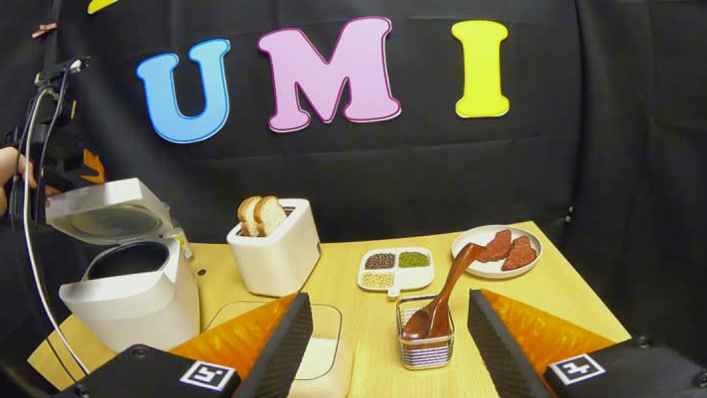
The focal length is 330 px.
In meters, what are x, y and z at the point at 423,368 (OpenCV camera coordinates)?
(0.093, 0.293, 0.405)

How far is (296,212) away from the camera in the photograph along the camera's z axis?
2.257ft

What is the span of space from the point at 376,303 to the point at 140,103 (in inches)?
34.79

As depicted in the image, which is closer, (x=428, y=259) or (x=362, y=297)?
(x=362, y=297)

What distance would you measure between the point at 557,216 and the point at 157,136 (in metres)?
1.314

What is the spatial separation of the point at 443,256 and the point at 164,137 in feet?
2.770

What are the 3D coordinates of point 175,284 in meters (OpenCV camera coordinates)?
(-0.317, 0.182, 0.485)

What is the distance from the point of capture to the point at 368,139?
82.2cm

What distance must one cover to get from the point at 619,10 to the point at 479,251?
89.2 centimetres

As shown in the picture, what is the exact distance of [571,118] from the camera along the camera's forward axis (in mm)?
788

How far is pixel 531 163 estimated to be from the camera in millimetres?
845

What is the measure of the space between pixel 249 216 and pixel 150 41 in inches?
26.78

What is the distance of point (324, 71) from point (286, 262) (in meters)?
0.529

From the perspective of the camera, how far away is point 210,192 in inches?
34.85

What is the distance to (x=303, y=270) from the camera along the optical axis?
2.193ft

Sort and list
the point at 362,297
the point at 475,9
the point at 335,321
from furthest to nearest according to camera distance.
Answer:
the point at 475,9
the point at 362,297
the point at 335,321

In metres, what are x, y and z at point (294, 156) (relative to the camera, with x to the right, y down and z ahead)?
(-0.161, -0.127, 0.844)

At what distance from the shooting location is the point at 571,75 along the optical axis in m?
0.735

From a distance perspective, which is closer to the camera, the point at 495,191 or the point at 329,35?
the point at 329,35

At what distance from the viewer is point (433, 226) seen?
923 millimetres

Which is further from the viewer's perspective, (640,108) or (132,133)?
(132,133)

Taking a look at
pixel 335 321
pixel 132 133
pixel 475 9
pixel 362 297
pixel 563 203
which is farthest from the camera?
pixel 563 203

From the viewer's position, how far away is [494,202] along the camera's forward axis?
89.4cm
